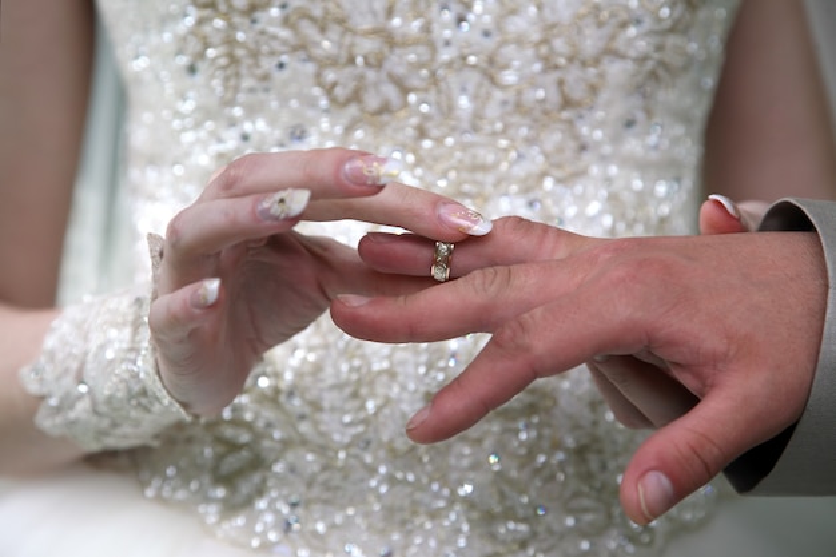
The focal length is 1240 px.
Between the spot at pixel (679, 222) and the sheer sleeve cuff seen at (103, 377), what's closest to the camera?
The sheer sleeve cuff seen at (103, 377), by the look of it.
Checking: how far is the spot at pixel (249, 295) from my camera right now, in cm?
Somewhere near 46.9 cm.
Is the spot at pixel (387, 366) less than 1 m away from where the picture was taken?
yes
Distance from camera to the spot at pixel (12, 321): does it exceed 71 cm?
no
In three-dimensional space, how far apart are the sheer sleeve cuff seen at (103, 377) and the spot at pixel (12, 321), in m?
Around 0.067 m.
